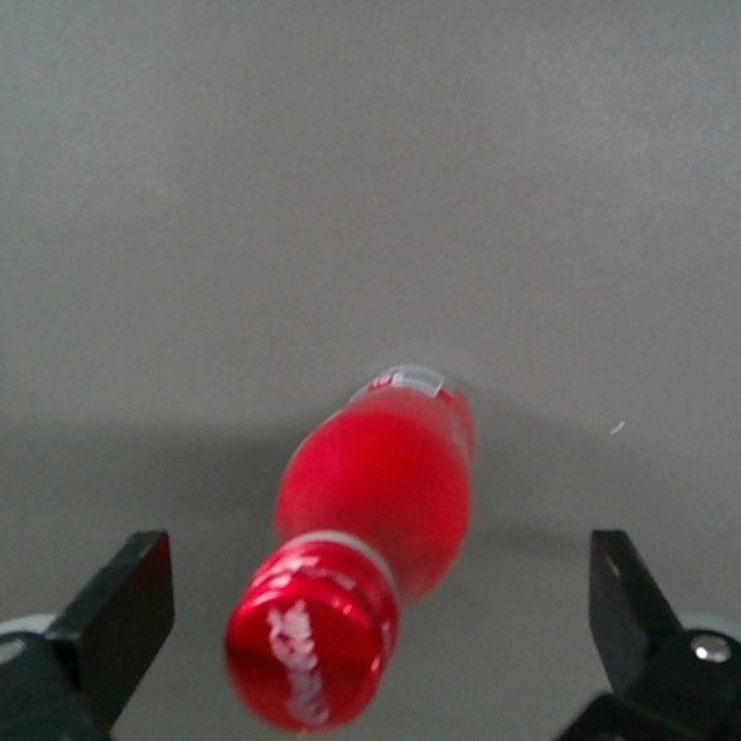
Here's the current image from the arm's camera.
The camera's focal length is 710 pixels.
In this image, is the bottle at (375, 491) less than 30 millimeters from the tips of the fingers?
yes

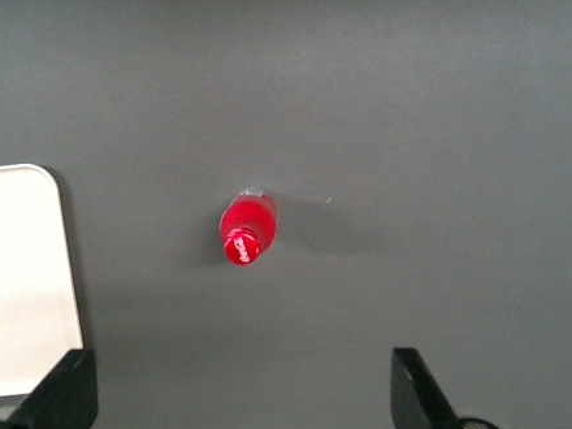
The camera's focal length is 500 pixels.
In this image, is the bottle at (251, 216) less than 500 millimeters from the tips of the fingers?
yes

